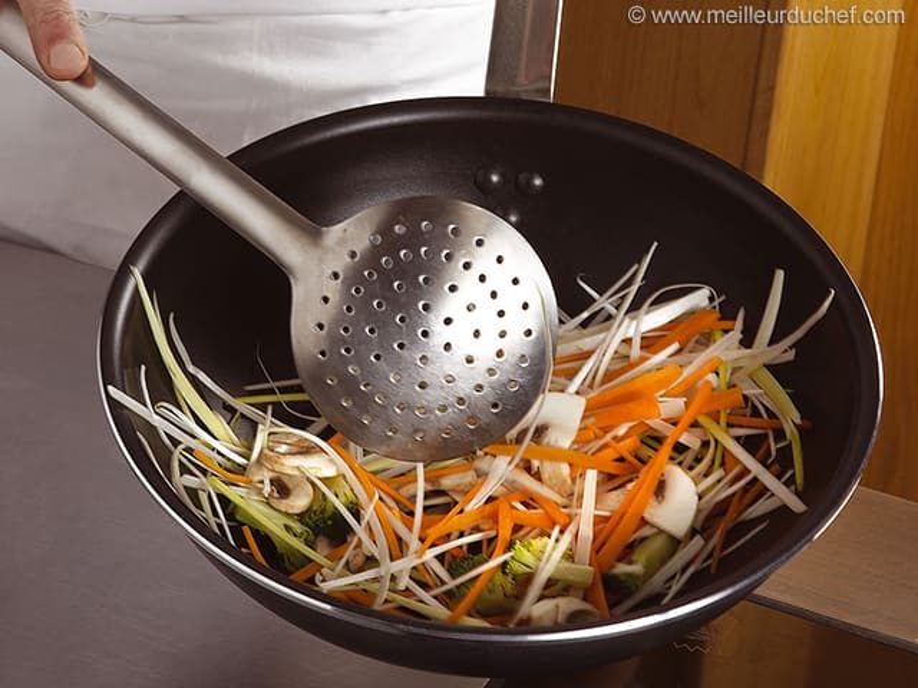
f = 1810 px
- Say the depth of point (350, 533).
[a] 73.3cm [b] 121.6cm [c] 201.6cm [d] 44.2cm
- [a]
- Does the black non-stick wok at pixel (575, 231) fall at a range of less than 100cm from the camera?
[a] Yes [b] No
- [a]
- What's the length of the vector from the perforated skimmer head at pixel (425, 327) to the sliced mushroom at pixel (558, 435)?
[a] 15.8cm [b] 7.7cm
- [b]
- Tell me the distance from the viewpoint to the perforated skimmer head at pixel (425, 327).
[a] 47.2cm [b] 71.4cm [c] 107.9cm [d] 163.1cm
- [b]
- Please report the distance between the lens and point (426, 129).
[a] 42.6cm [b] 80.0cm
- [b]
